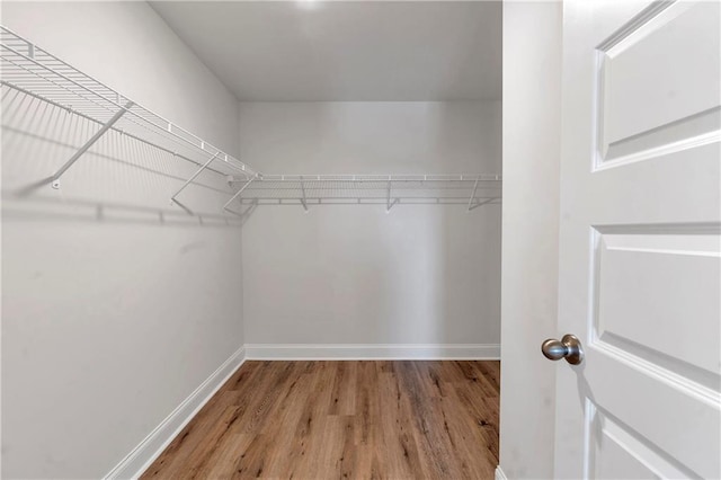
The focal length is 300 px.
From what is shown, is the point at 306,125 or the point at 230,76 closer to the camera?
the point at 230,76

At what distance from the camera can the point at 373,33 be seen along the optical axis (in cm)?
180

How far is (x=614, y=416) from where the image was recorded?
1.94 ft

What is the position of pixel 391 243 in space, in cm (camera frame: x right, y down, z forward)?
(28, 4, 279)

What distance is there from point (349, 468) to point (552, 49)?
6.46ft

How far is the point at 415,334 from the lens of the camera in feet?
9.22

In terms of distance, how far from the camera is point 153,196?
163 cm

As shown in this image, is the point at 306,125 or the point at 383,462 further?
the point at 306,125

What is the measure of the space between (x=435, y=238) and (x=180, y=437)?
7.60ft

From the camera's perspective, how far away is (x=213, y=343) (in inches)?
89.5

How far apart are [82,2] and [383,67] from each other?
5.26 feet

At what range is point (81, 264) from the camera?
121 centimetres

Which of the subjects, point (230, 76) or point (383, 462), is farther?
point (230, 76)

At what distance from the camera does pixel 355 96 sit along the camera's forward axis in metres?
2.63

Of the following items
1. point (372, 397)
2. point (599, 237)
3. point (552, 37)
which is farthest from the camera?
point (372, 397)

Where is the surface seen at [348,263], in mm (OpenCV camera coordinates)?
(-109, 213, 2812)

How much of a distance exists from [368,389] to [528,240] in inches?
66.6

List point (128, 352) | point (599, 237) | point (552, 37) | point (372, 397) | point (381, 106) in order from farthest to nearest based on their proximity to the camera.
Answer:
point (381, 106) → point (372, 397) → point (128, 352) → point (552, 37) → point (599, 237)

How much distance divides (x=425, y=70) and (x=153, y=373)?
8.39ft

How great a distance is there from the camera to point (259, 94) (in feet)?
8.50

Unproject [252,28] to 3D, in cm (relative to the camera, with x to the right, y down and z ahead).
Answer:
(-62, -122, 176)

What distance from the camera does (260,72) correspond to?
224 cm

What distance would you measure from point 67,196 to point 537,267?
1757mm
